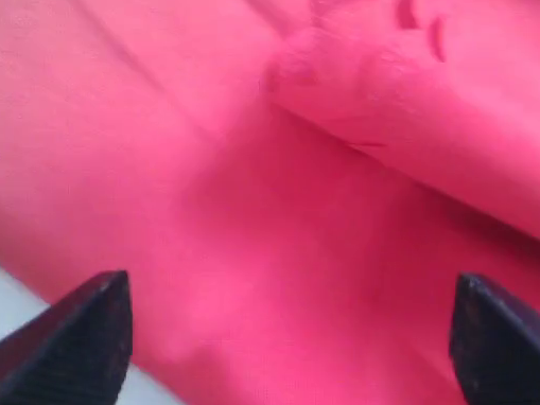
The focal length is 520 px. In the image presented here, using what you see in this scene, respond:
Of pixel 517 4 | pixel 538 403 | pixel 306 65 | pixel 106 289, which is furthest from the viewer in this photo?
pixel 517 4

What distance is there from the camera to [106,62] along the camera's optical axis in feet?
0.62

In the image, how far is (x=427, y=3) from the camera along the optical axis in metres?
0.23

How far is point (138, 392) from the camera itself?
0.21 m

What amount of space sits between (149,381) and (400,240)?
0.395 feet

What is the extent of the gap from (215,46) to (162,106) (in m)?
0.03

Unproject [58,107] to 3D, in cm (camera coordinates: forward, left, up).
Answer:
(18.7, 7.4, 3.4)

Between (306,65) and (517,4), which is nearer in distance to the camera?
(306,65)

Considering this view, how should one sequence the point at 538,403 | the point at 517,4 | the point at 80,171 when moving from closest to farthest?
the point at 538,403 → the point at 80,171 → the point at 517,4

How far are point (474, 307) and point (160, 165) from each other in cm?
12.9

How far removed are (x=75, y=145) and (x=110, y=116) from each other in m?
0.02

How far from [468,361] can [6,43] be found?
0.17m

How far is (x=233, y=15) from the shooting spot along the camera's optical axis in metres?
0.20

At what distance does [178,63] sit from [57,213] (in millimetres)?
70

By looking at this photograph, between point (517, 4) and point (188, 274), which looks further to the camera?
point (517, 4)

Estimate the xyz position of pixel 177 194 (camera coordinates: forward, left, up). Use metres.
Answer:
(0.202, 0.035, 0.003)

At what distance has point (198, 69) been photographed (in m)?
0.20

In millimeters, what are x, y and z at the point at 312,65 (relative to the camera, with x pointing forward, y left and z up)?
(211, -17, 56)

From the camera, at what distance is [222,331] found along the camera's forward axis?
0.21 meters

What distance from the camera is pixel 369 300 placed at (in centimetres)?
23.4

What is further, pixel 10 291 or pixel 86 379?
pixel 10 291

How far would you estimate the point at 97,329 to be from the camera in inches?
4.03

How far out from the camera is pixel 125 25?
191 millimetres
